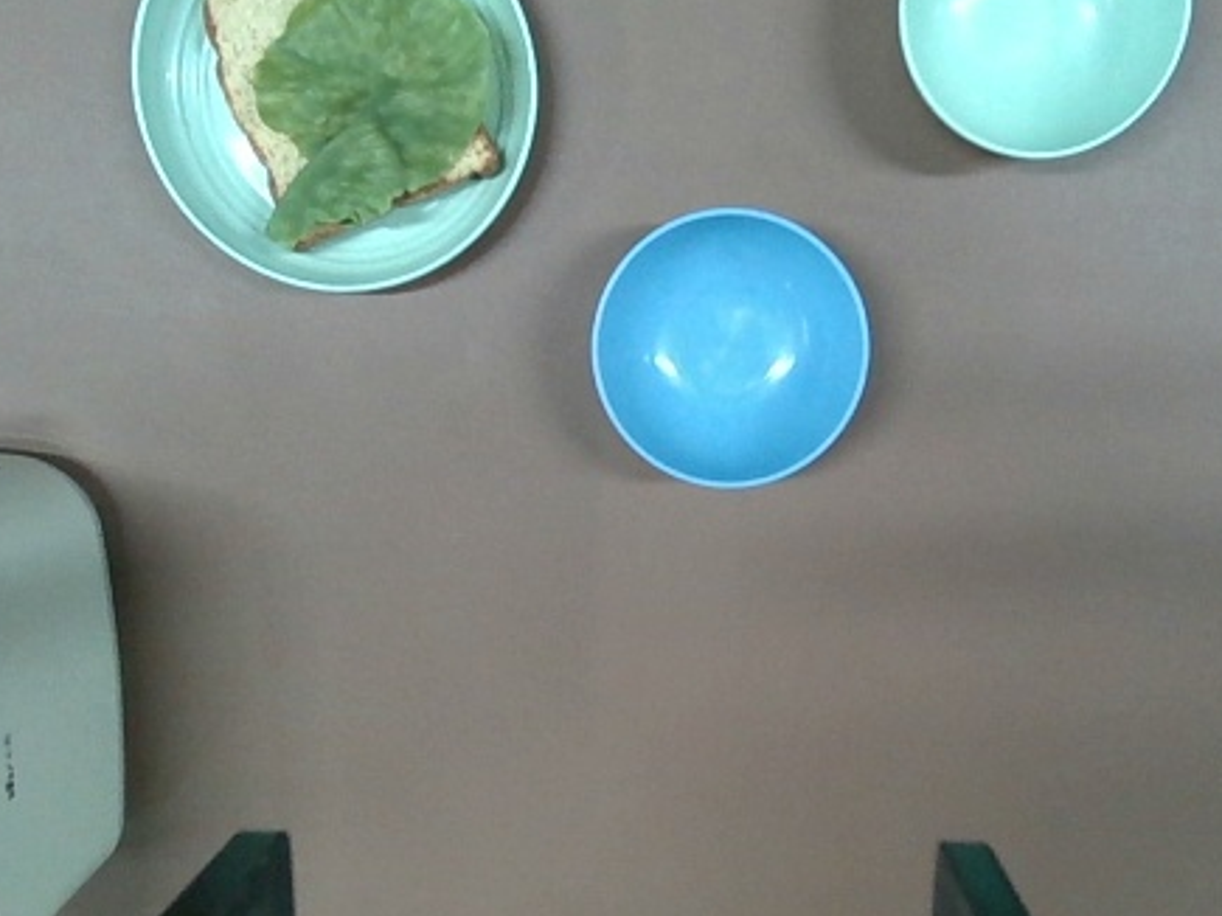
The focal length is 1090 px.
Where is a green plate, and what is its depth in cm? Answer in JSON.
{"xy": [203, 155], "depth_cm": 54.7}
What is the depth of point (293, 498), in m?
0.598
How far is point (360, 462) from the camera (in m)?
0.595
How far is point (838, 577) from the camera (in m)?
0.609
